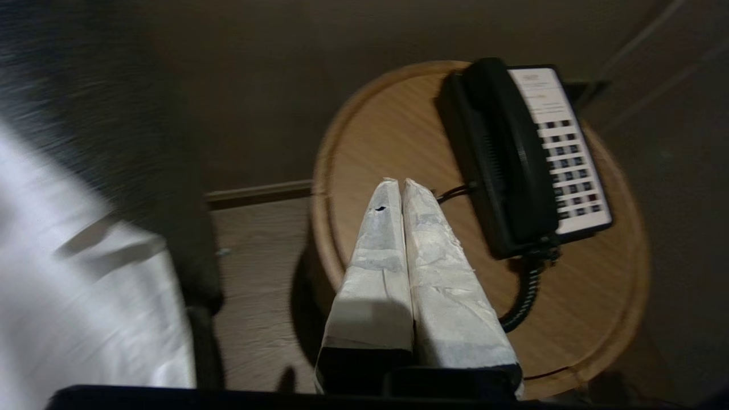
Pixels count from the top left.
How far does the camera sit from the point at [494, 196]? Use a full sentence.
The camera is separated from the point at [494, 196] by 0.393 m.

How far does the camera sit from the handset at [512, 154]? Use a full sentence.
The camera is separated from the handset at [512, 154] by 0.383 m.

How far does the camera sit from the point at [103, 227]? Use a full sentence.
The camera is separated from the point at [103, 227] by 0.237 m.

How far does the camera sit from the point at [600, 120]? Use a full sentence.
The camera is separated from the point at [600, 120] by 1.058 m.

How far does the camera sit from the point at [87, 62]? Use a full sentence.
The camera is separated from the point at [87, 62] by 0.251 m.

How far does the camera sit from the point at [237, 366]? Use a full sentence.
The camera is separated from the point at [237, 366] by 0.878 m.

